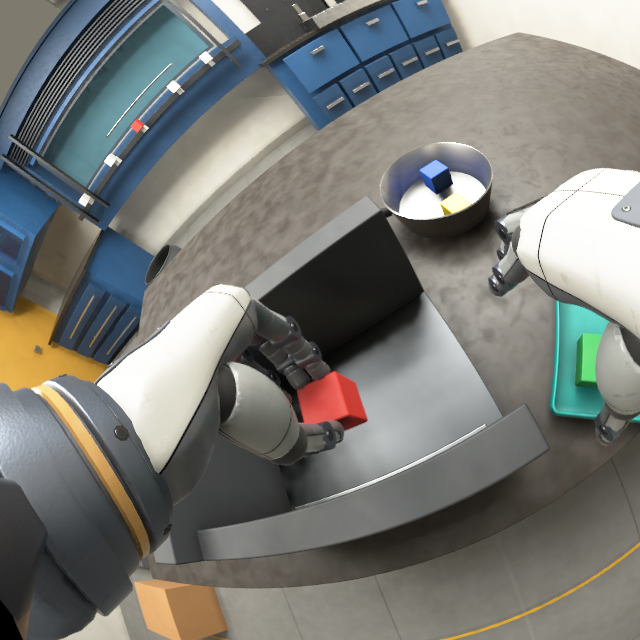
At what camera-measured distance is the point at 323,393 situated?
0.19 metres

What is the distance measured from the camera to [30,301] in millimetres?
2454

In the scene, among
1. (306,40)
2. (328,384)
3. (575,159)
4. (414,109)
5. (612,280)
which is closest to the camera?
(612,280)

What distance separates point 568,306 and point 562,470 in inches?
7.34

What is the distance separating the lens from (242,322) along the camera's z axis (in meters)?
0.12

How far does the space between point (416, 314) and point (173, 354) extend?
29.8 centimetres

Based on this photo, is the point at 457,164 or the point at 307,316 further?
the point at 457,164

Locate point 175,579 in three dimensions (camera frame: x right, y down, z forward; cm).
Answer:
(-30.8, 55.3, 37.7)

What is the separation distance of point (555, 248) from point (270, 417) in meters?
0.11

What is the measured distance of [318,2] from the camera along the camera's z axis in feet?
4.96

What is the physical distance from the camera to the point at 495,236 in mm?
340

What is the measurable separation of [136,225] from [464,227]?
3.83 m

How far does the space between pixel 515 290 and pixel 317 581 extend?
45.9cm

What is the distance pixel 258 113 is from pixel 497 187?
10.282ft

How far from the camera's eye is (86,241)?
283.4cm

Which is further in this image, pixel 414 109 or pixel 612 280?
pixel 414 109

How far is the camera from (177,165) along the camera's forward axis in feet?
8.77

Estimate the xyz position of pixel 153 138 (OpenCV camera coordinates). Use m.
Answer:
(-1.572, -1.714, 2.013)

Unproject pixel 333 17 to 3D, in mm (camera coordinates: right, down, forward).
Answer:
(107, -2398, 1364)

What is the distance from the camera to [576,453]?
0.19 metres

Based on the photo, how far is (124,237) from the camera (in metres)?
2.87

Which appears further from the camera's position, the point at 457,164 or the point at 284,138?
the point at 284,138

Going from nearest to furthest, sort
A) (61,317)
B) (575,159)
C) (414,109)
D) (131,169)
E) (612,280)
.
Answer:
(612,280), (575,159), (414,109), (131,169), (61,317)
